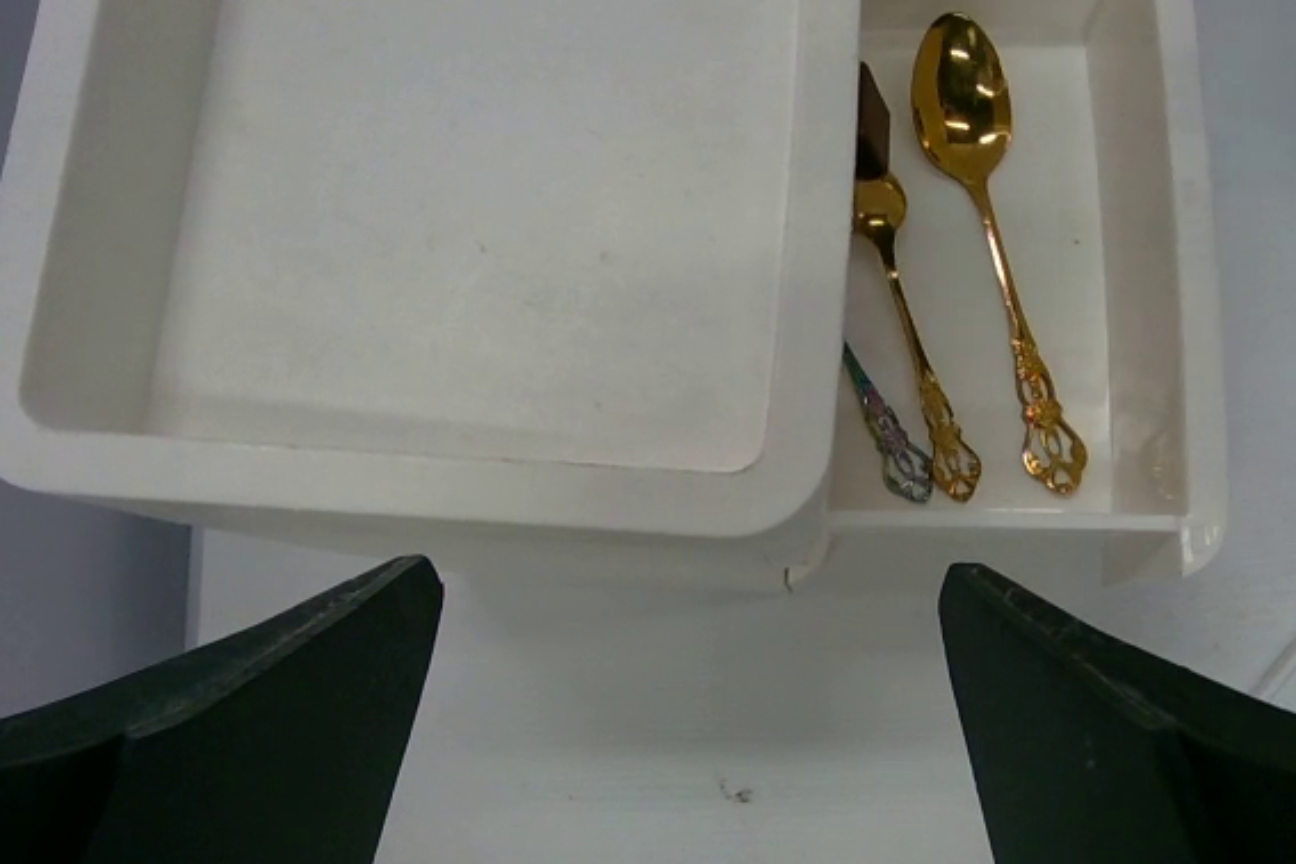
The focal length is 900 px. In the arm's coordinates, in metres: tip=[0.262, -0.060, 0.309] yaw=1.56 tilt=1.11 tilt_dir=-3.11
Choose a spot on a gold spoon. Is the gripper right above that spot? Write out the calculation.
Gold spoon: at (961, 87)
Going straight down, the gripper lands at: (761, 647)
Gap right in the image ≈ 0.089 m
Gap up in the image ≈ 0.222 m
Image right, in the arm's axes = (cos(yaw), sin(yaw)) = (cos(1.56), sin(1.56)) = (0.011, 1.000)
Image up, in the arm's axes = (-sin(yaw), cos(yaw)) = (-1.000, 0.011)
Move = gap right · image right + gap up · image up = 0.089 · (0.011, 1.000) + 0.222 · (-1.000, 0.011) = (-0.221, 0.091) m
Target = tip + move = (0.262, -0.060) + (-0.221, 0.091) = (0.041, 0.031) m
Length of the move = √((-0.221)² + 0.091²) = 0.239 m
Lined up (within 0.02 m)? 0.239 ≥ 0.02, so no
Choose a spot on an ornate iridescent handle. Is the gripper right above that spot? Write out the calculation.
Ornate iridescent handle: at (904, 461)
Going straight down, the gripper lands at: (761, 647)
Gap right in the image ≈ 0.062 m
Gap up in the image ≈ 0.071 m
Image right, in the arm's axes = (cos(yaw), sin(yaw)) = (cos(1.56), sin(1.56)) = (0.011, 1.000)
Image up, in the arm's axes = (-sin(yaw), cos(yaw)) = (-1.000, 0.011)
Move = gap right · image right + gap up · image up = 0.062 · (0.011, 1.000) + 0.071 · (-1.000, 0.011) = (-0.070, 0.063) m
Target = tip + move = (0.262, -0.060) + (-0.070, 0.063) = (0.192, 0.003) m
Length of the move = √((-0.070)² + 0.063²) = 0.094 m
Lined up (within 0.02 m)? 0.094 ≥ 0.02, so no
